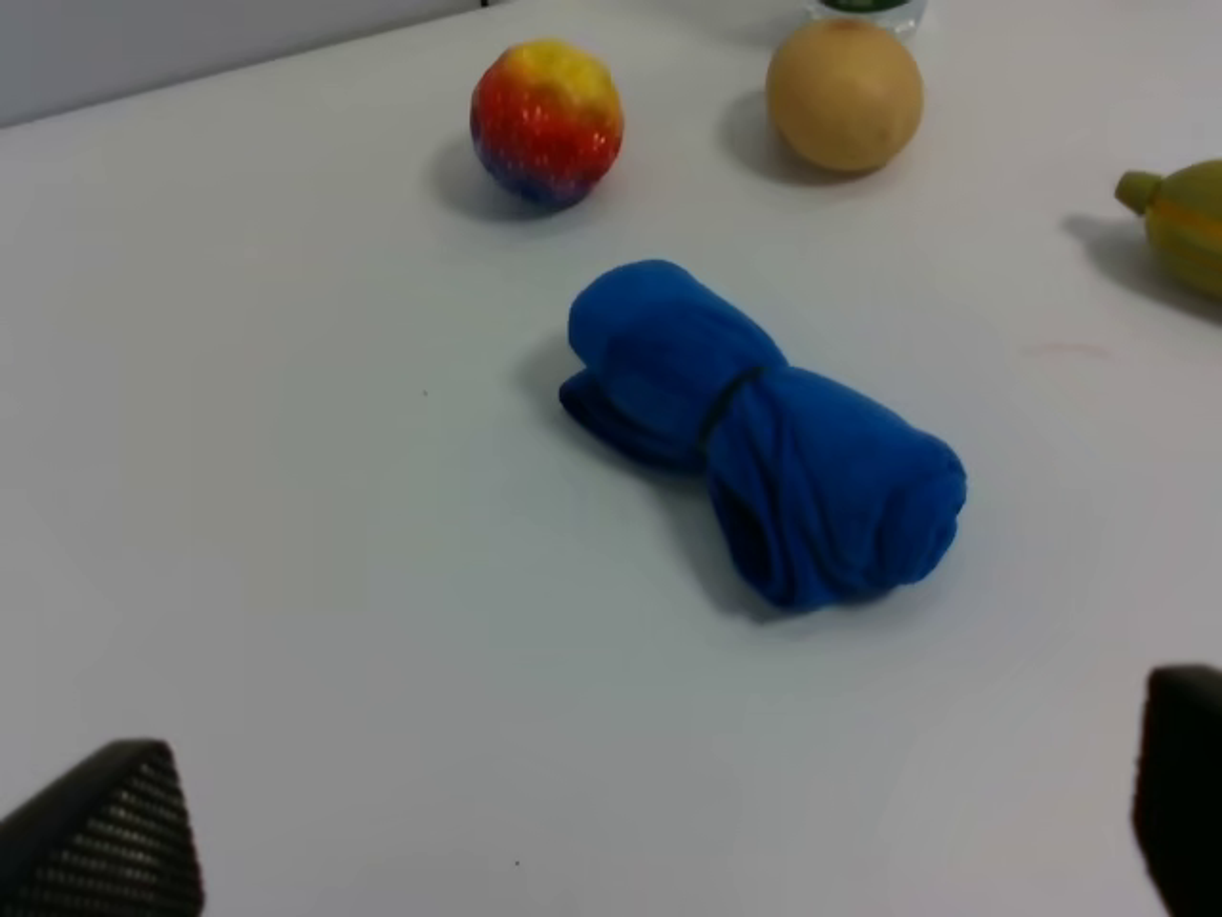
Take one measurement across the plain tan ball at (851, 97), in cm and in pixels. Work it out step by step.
Actual size ≈ 7.0 cm
Edge pixels: (768, 97), (923, 97)
Size in pixels = 923 − 768 = 155 px
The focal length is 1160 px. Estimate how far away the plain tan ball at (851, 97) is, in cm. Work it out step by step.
Distance from the camera = focal length × actual size / size in pixels = 1160 × 7.0 / 155 = 52.4 cm
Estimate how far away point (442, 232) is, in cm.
56.5
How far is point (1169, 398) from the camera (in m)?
0.456
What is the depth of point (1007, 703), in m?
0.388
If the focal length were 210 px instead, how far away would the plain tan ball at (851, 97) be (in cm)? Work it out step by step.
Distance from the camera = focal length × actual size / size in pixels = 210 × 7.0 / 155 = 9.5 cm
